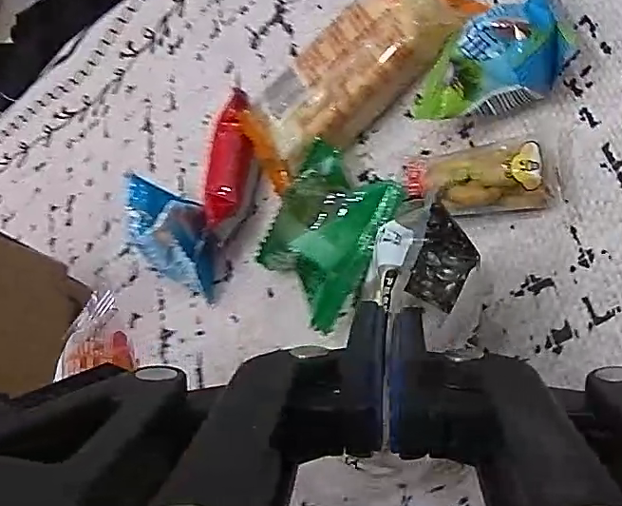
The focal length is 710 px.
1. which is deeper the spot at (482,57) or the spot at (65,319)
The spot at (65,319)
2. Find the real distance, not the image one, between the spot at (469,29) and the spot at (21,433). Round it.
Approx. 18 centimetres
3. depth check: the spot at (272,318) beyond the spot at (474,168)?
Yes
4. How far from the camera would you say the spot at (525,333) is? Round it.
Approx. 20 centimetres
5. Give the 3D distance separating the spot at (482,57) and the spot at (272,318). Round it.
Approx. 12 centimetres
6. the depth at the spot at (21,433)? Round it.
Approx. 8 centimetres
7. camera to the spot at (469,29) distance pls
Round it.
Approx. 21 centimetres
